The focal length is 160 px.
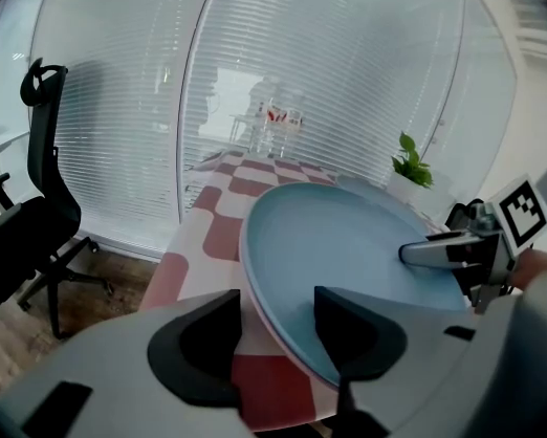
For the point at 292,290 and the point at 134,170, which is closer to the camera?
the point at 292,290

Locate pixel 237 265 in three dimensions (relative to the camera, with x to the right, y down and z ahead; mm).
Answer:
(-31, 40, 132)

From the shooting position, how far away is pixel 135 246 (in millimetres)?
774

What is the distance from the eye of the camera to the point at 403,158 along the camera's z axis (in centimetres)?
40.9

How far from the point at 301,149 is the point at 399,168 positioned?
1.159 feet

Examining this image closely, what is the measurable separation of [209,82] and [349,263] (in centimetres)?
61.7

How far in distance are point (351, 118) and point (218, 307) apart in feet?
2.26

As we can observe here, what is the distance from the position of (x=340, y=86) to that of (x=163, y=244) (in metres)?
1.10

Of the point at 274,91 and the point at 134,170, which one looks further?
the point at 134,170

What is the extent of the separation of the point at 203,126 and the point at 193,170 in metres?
0.17

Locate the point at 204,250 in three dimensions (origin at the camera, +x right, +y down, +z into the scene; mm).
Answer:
(-62, 29, 135)

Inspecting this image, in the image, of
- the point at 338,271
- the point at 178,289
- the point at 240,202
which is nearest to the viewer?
the point at 178,289

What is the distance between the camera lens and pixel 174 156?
505 mm

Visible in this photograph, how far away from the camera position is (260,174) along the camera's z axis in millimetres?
333

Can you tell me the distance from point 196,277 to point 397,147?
87.2 centimetres

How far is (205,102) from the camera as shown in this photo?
0.43 meters

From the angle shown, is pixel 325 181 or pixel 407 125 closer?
pixel 325 181

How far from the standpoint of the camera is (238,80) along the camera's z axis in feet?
1.32

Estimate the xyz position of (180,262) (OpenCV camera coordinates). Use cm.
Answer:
(-7.6, 3.6, 11.8)

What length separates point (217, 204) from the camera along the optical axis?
199 millimetres

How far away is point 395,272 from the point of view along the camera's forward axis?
138 mm

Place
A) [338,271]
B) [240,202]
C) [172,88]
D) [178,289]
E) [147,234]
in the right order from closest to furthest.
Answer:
[178,289] < [338,271] < [240,202] < [172,88] < [147,234]

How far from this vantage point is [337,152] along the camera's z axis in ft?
1.91
